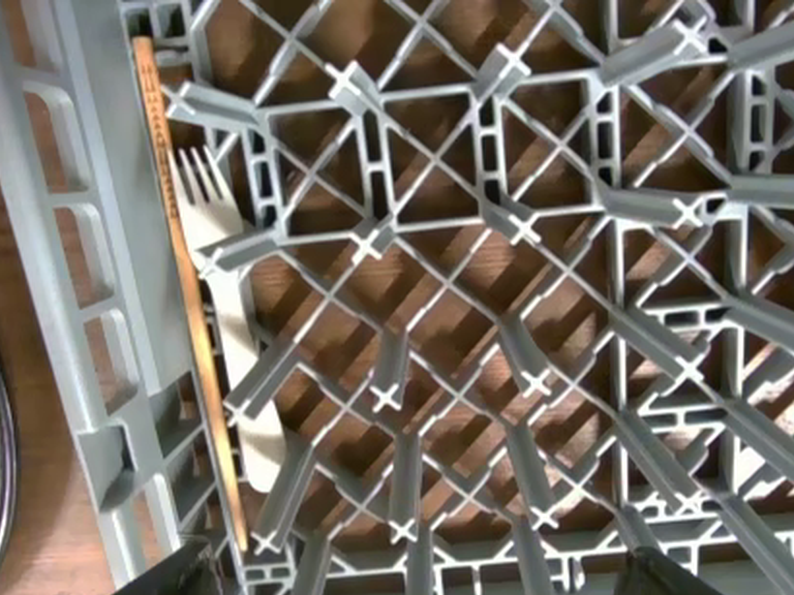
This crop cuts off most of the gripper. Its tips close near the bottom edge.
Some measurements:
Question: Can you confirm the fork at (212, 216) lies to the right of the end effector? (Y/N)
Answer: N

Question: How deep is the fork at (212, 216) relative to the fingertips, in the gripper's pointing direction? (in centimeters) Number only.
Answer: 19.4

